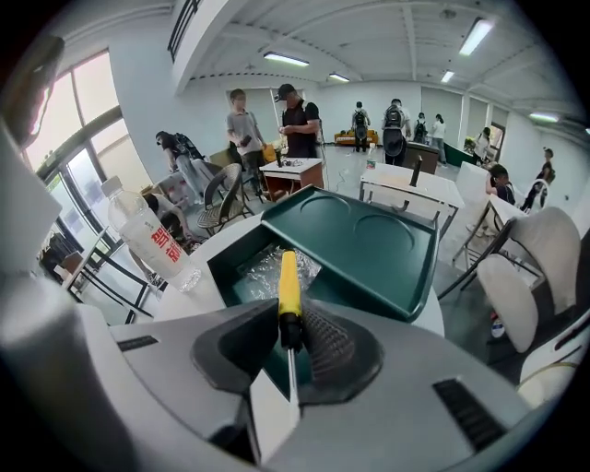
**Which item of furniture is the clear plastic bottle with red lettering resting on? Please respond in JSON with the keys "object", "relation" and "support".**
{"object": "clear plastic bottle with red lettering", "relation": "on", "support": "white table"}

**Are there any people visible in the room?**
Yes, several people are visible in the room.

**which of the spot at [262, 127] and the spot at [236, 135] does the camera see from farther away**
The more distant is the spot at [262, 127].

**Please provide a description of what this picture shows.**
The picture shows a wide-angle view from a gripper holding a yellow-and-black-handled screwdriver near a dark green container and a plastic bottle on a white table, with people, tables and folding chairs in a bright room beyond.

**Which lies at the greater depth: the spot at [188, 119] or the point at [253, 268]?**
Farther: the spot at [188, 119]

